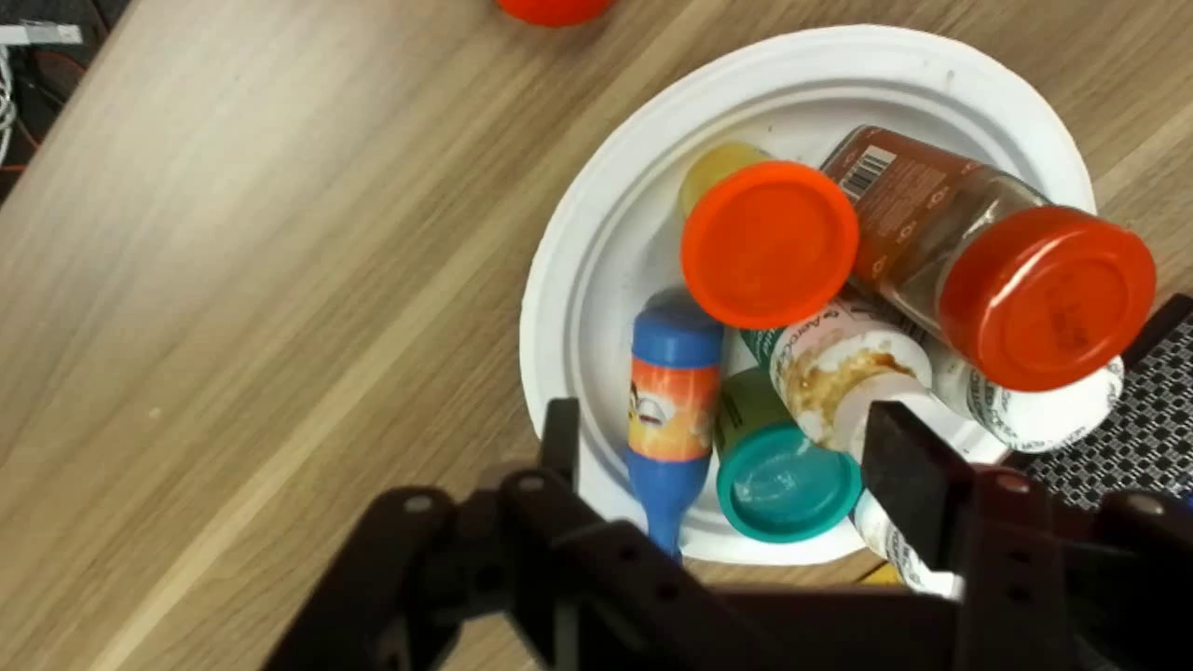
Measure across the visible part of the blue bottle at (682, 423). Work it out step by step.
True span ≈ 3.0 cm
Opposite edges: (629, 419), (713, 426)
Apparent span = √((713 − 629)² + (426 − 419)²) = 84 px
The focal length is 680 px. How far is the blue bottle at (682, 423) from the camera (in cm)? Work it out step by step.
Depth = focal length × true span ÷ apparent span = 680 × 3.0 ÷ 84 = 24.3 cm
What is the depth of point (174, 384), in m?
0.261
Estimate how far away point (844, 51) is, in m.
0.214
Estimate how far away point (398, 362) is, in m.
0.266
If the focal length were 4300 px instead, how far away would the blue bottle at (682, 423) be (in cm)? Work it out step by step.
Depth = focal length × true span ÷ apparent span = 4300 × 3.0 ÷ 84 = 153.6 cm
